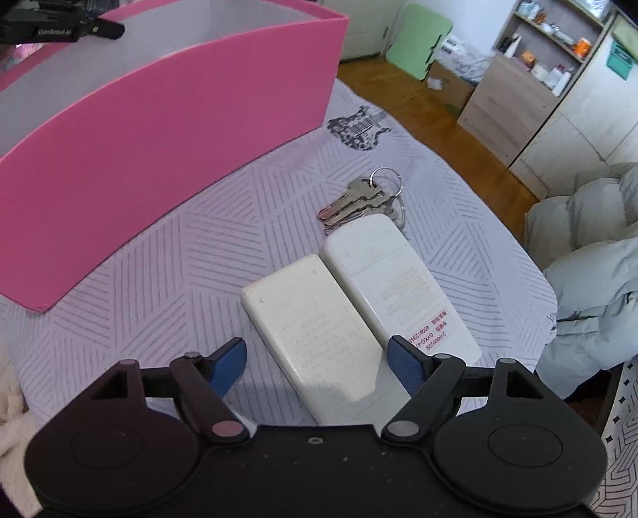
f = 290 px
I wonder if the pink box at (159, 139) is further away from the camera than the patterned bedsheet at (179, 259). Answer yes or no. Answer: no
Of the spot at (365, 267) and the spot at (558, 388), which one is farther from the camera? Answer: I think the spot at (558, 388).
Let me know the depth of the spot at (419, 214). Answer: 22.7 cm.
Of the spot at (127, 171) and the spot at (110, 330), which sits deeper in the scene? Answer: The spot at (110, 330) lies farther out.
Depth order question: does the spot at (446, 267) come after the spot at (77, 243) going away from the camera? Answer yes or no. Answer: yes
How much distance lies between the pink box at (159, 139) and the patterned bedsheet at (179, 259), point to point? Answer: About 8.1 cm.
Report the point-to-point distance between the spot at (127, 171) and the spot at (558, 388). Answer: 95.9 cm
